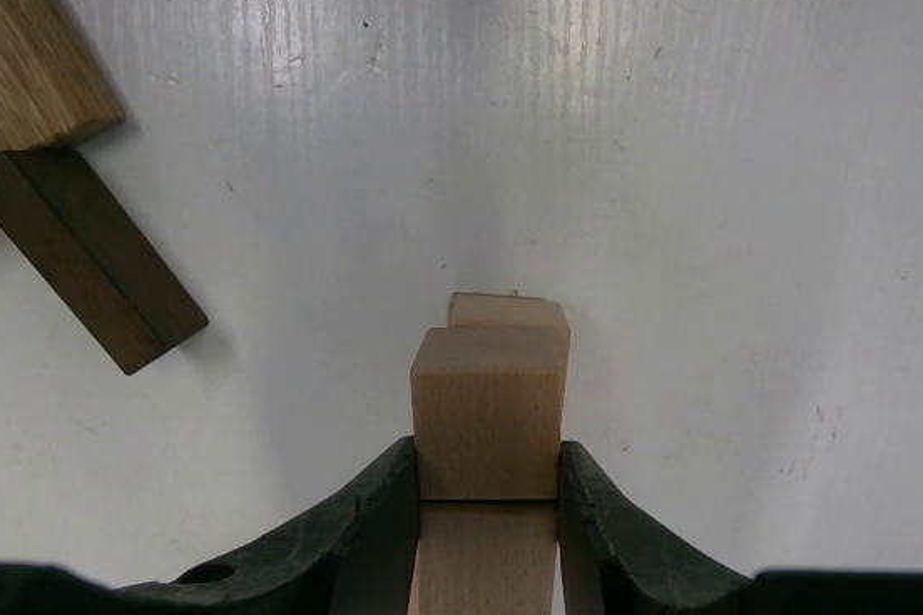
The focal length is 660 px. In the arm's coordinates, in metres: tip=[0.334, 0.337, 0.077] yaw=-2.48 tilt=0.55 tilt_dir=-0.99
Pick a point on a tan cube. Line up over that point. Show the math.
Tan cube: at (487, 385)
Going straight down, the gripper lands at: (489, 453)
Offset right in the image ≈ 0.000 m
Offset up in the image ≈ 0.021 m
Image right, in the arm's axes = (cos(yaw), sin(yaw)) = (cos(-2.48), sin(-2.48)) = (-0.789, -0.614)
Image up, in the arm's axes = (-sin(yaw), cos(yaw)) = (0.614, -0.789)
Move = offset right × image right + offset up × image up = 0.000 × (-0.789, -0.614) + 0.021 × (0.614, -0.789) = (0.013, -0.017) m
Target = tip + move = (0.334, 0.337) + (0.013, -0.017) = (0.347, 0.320) m
Distance to move = √(0.013² + (-0.017)²) = 0.021 m
Lined up to begin with (within 0.02 m)? 0.021 ≥ 0.02, so no
